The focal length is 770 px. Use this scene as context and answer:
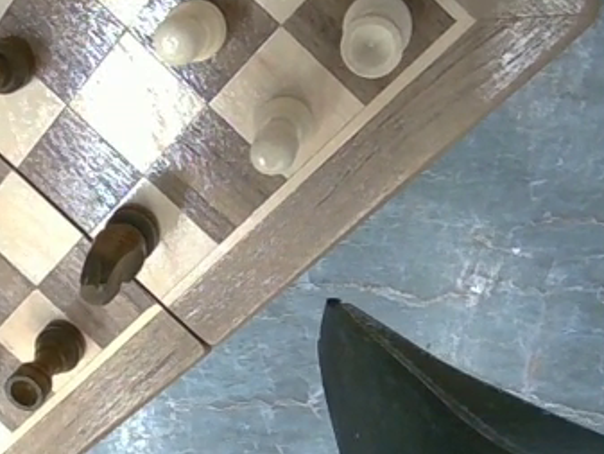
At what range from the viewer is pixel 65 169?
22.8 centimetres

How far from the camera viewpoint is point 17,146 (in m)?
0.227

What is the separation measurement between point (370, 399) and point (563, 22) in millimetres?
117

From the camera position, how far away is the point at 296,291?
0.862ft

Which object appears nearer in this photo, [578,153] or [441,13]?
[441,13]

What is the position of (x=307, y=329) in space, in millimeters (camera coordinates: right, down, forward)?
(1, 35, 268)

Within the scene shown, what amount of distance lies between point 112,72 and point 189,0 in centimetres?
3.1

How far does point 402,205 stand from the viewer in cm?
24.7

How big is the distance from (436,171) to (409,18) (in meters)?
0.058

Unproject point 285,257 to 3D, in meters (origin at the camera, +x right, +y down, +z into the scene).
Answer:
(-0.006, 0.009, 0.230)

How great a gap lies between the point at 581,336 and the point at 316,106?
4.44 inches

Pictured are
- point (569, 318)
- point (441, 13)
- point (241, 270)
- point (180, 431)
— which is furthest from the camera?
point (180, 431)

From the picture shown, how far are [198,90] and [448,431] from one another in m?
0.142

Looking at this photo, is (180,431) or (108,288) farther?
(180,431)

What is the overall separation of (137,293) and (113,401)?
0.045 metres

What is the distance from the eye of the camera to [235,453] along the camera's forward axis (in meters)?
0.294

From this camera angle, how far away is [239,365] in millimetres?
278

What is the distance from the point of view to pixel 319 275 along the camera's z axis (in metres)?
0.259

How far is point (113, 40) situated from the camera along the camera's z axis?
0.690 feet

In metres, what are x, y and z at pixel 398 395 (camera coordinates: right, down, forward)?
(0.013, 0.023, 0.110)

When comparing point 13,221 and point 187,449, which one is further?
point 187,449

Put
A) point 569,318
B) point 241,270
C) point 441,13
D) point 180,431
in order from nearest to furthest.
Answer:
point 441,13 < point 241,270 < point 569,318 < point 180,431

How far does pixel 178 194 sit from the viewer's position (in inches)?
8.91
